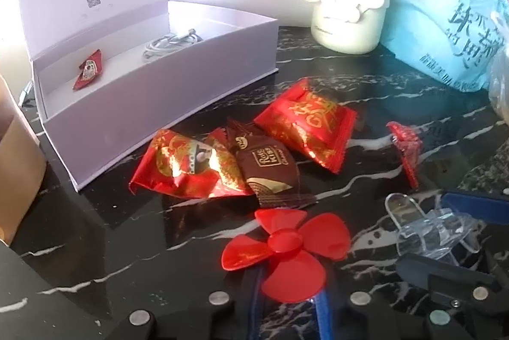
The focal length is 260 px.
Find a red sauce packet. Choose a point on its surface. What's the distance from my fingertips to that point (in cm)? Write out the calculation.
Where the fingertips would meet: at (289, 245), depth ≈ 13.1 cm
Red sauce packet: at (311, 124), depth ≈ 16.7 cm
Forward = object depth - fingertip depth = 16.7 - 13.1 = 3.6 cm
Right of the fingertips ≈ 1.4 cm
Down from the fingertips ≈ -6.8 cm
Total distance = sqrt(forward^2 + right^2 + down^2) = sqrt(3.6^2 + 1.4^2 + (-6.8)^2) = 7.8 cm
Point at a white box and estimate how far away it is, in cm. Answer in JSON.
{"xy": [106, 126], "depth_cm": 14.2}
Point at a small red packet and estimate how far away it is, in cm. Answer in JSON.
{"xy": [406, 139], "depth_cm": 18.8}
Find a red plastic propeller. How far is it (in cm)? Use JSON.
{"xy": [297, 277], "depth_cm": 9.2}
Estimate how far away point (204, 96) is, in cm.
20.5
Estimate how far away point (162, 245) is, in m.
0.128
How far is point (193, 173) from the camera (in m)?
0.129
